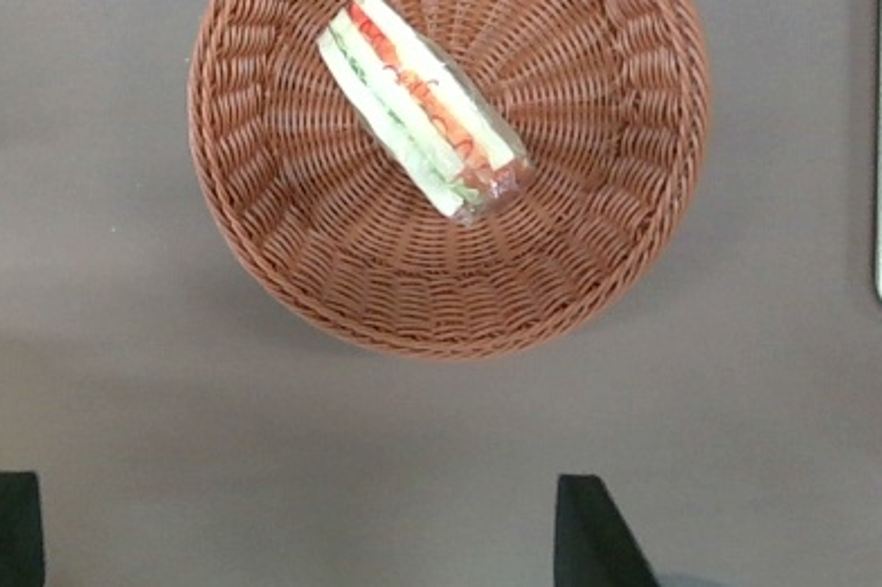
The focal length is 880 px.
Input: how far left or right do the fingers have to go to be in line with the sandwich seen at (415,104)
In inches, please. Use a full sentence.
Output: Relative to the jaws, the side-to-side position of the sandwich seen at (415,104) is 1.4 in right.
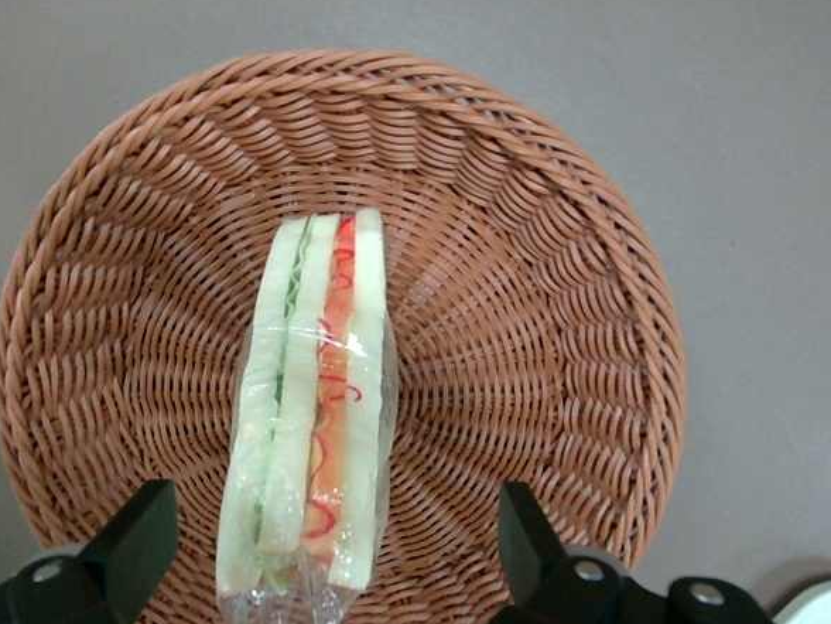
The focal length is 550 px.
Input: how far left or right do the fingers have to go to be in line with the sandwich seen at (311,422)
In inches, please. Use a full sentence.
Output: Relative to the jaws, the side-to-side position of the sandwich seen at (311,422) is 0.4 in left.
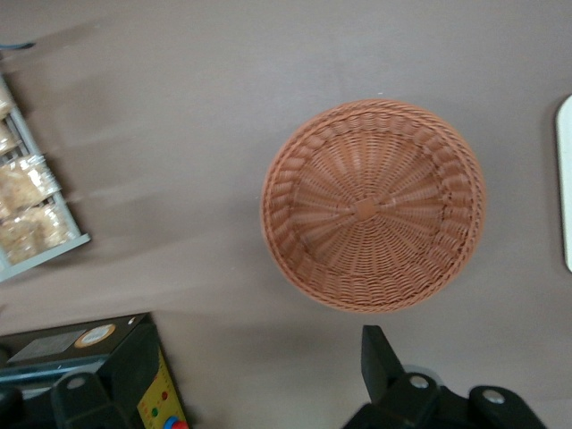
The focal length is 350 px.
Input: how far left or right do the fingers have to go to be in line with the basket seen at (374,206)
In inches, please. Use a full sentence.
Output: Relative to the jaws, the side-to-side position of the basket seen at (374,206) is 5.4 in right.
